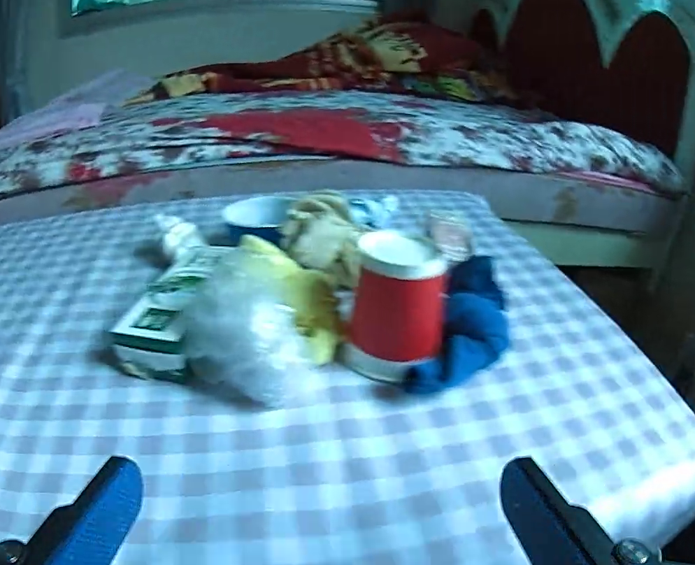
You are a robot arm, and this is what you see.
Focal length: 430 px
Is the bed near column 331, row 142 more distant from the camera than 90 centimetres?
No
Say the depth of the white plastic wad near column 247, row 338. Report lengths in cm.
About 22.8 centimetres
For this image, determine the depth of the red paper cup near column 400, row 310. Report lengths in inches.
About 9.9 inches
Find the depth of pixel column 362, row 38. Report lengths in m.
About 1.552 metres
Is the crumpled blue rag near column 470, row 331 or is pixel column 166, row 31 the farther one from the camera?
Pixel column 166, row 31
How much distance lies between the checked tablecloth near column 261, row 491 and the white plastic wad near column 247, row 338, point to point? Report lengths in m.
About 0.083 metres
